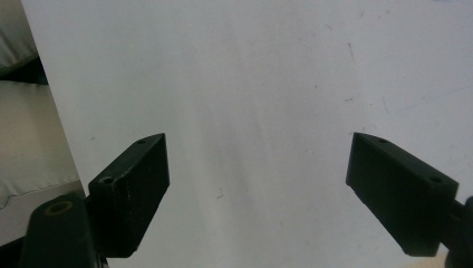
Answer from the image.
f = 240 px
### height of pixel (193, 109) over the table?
Its height is 0 millimetres.

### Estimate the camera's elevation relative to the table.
It's 192 millimetres up.

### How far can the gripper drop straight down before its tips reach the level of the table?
I'd estimate 80 millimetres.

